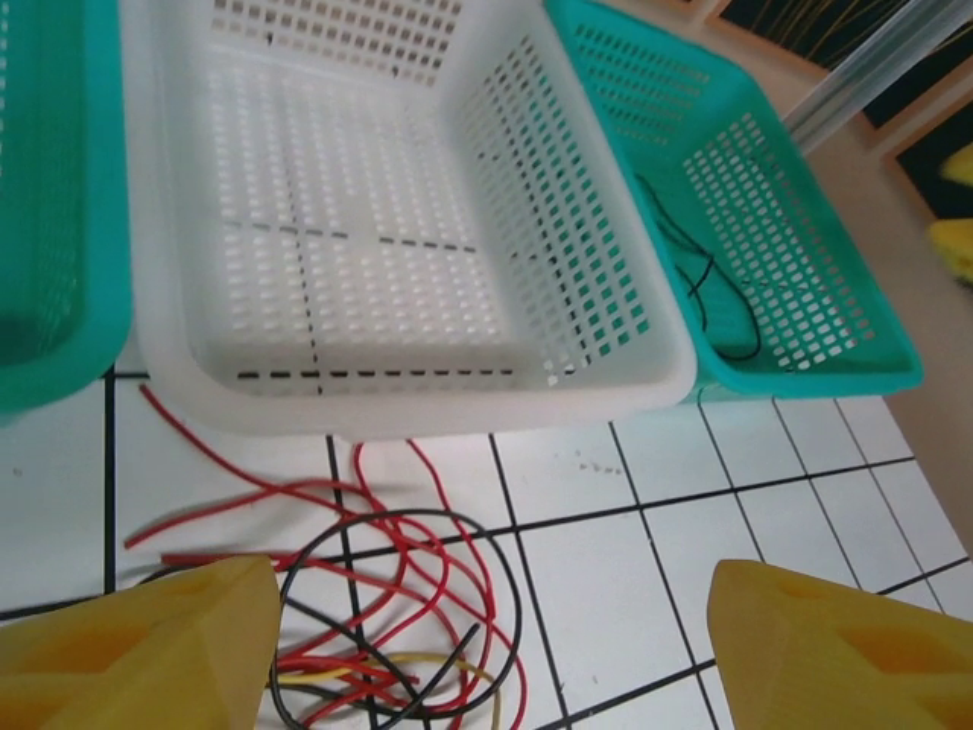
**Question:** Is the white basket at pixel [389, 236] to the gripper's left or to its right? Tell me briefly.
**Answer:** Relative to the gripper, the white basket at pixel [389, 236] is on the left.

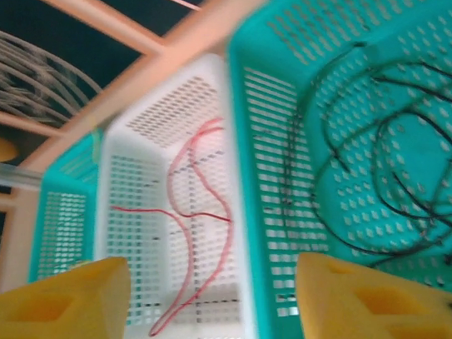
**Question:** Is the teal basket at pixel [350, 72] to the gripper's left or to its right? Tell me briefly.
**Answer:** Relative to the gripper, the teal basket at pixel [350, 72] is on the right.

